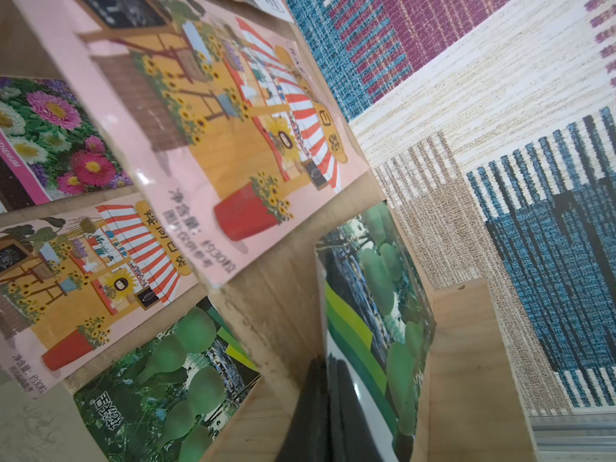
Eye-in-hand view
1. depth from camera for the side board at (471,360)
6.9 inches
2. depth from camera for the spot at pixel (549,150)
11.4 inches
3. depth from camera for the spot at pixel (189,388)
10.5 inches
